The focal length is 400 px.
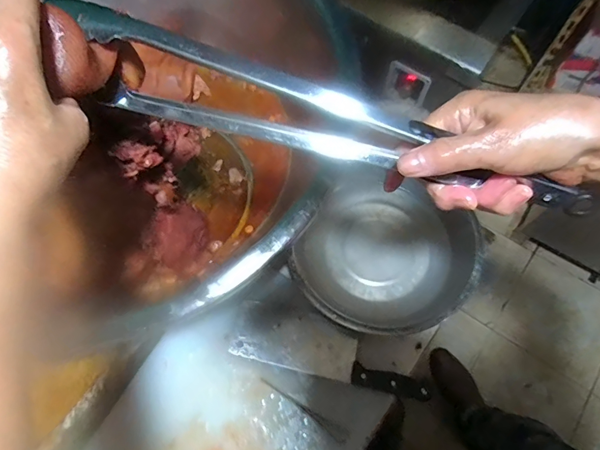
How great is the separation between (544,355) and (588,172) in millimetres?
1218

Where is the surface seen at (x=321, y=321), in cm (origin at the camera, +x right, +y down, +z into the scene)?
(3.2, 14.8, 61.8)

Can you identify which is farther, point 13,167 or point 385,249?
point 385,249

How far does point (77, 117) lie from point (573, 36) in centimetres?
153.0

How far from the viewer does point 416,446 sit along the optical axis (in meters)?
1.19

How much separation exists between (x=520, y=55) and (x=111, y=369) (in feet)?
6.00

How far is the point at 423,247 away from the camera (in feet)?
2.18

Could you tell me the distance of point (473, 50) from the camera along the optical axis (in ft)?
3.74

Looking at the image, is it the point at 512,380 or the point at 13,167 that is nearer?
the point at 13,167

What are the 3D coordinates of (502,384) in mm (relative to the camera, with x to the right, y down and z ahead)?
(598, 471, 1198)

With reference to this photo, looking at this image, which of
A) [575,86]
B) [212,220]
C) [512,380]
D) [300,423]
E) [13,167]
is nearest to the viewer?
[13,167]

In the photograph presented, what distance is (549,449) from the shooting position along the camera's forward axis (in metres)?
0.64

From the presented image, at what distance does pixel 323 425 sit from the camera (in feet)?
1.84

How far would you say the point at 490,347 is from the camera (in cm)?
125.2

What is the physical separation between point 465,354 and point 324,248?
83.6 cm

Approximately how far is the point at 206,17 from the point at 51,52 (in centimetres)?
58.3

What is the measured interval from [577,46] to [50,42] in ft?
5.08

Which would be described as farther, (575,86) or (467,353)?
(575,86)

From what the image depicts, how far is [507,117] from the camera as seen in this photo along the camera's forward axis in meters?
0.25

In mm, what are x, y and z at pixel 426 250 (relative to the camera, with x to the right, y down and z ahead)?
(208, 43, 663)

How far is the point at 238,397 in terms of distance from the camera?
0.58 meters

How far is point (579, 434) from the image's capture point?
1.15 meters

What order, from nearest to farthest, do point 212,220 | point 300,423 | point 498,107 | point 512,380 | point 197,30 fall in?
point 498,107
point 300,423
point 212,220
point 197,30
point 512,380
